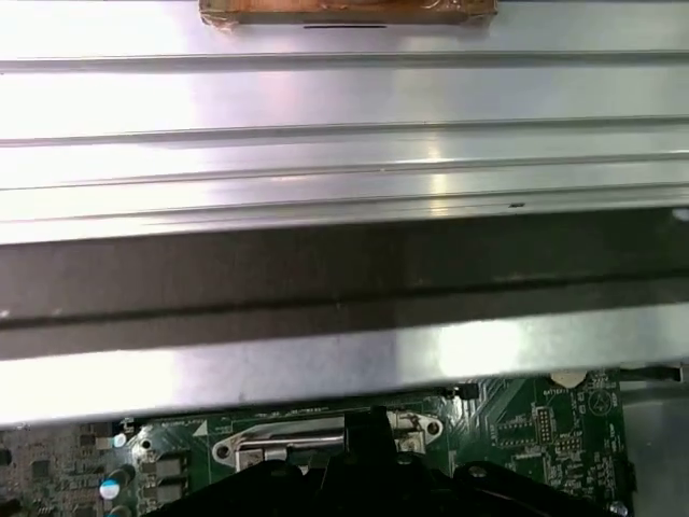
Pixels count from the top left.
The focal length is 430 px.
What depth would a depth sensor at the camera report for the point at (579, 88) in m? No need to be exact. Leave out the unit.
0.24
Tell me how far into the scene the point at (244, 184) sits, measured from the camera. (in m) No need to be exact. Leave out the unit.
0.22
Any idea how far the point at (579, 88) is from the point at (244, 184) in m? No need to be exact. Leave out the unit.
0.20
